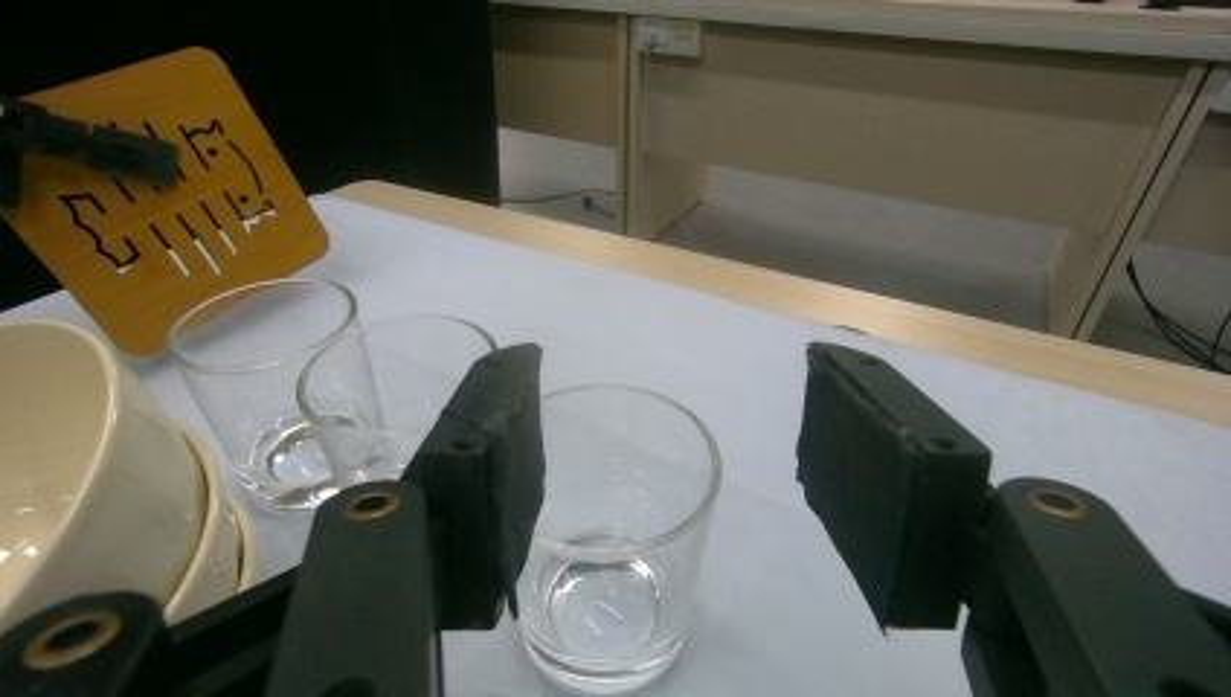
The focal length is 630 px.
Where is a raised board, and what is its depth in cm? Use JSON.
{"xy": [155, 196], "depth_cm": 36.1}
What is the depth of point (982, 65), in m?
1.307
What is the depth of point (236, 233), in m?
0.394
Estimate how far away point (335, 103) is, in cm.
121.4
